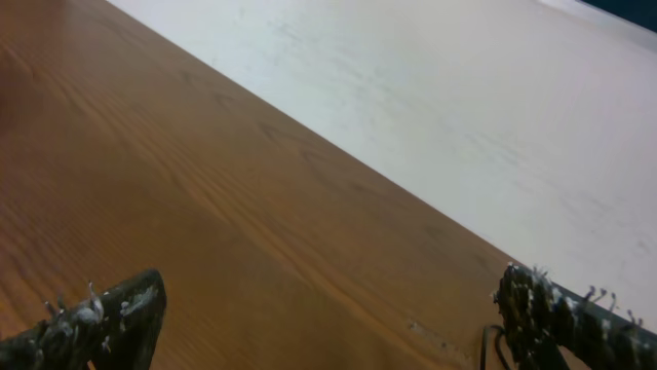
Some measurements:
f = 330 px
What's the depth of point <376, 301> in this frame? 14.1 inches
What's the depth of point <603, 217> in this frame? 20.4 inches
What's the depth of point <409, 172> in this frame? 24.5 inches
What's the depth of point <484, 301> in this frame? 17.4 inches
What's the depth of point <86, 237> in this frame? 10.9 inches
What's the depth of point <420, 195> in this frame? 24.7 inches
